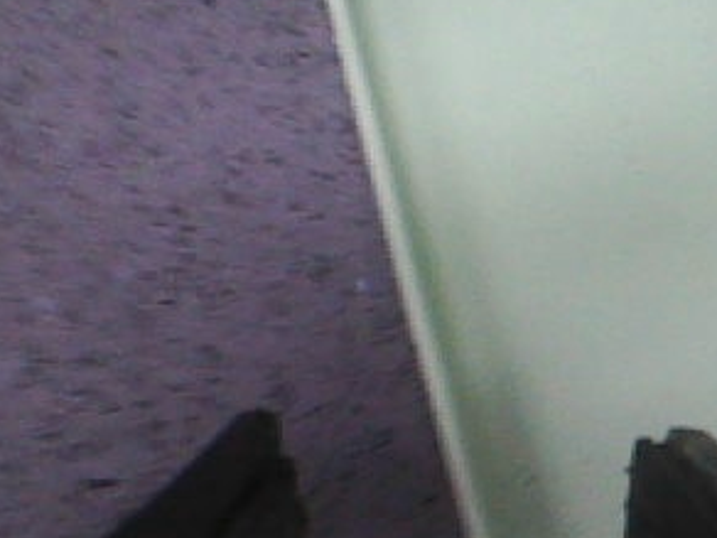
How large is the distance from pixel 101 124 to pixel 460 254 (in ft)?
0.25

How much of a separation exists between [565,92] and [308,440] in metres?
0.08

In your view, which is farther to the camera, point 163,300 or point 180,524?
point 163,300

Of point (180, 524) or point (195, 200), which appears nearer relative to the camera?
point (180, 524)

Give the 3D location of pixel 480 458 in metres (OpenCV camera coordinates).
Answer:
(0.022, 0.034, 0.215)

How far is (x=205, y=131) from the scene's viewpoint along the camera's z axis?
0.790 feet

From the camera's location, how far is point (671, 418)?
0.709 ft

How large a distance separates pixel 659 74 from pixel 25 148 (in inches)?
4.92

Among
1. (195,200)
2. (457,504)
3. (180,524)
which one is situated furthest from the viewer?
(195,200)

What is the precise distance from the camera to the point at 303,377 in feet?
0.74

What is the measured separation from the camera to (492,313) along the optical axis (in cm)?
22.5

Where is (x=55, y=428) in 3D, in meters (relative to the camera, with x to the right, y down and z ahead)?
(-0.054, 0.029, 0.228)

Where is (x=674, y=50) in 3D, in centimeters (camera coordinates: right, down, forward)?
(6.3, -4.4, 23.5)

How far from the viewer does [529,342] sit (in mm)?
223

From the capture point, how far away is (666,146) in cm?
23.0

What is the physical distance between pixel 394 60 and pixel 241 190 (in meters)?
0.04

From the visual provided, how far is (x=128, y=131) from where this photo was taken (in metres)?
0.24

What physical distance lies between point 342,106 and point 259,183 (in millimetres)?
22

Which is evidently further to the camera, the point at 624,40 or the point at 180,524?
the point at 624,40

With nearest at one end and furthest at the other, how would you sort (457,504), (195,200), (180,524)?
(180,524) → (457,504) → (195,200)

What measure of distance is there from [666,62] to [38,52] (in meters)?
0.12

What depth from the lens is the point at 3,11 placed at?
0.25m

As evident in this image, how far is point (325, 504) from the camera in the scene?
0.22m
